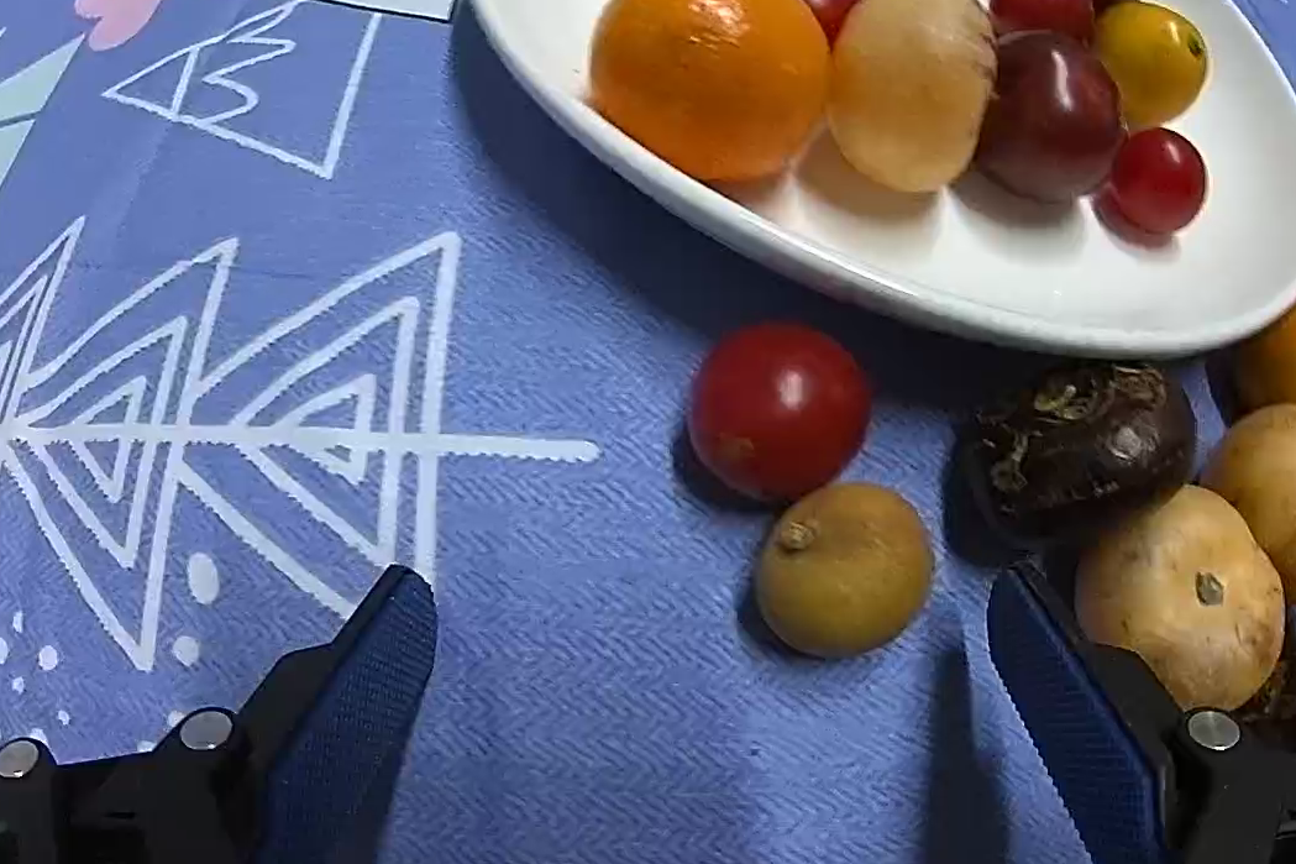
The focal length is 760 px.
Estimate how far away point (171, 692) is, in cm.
9.9
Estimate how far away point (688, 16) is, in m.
0.12
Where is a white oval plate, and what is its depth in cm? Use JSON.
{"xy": [981, 263], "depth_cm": 16.1}
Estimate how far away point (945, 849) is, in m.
0.11
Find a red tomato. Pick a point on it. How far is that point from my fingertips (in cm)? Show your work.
Where the fingertips would meet: at (712, 563), depth ≈ 13.1 cm
Red tomato: at (775, 402), depth ≈ 11.7 cm
Forward = object depth - fingertip depth = 11.7 - 13.1 = -1.4 cm
Right of the fingertips ≈ 1.0 cm
Down from the fingertips ≈ -2.9 cm
Total distance = √(forward² + right² + down²) = √((-1.4)² + 1.0² + (-2.9)²) = 3.4 cm
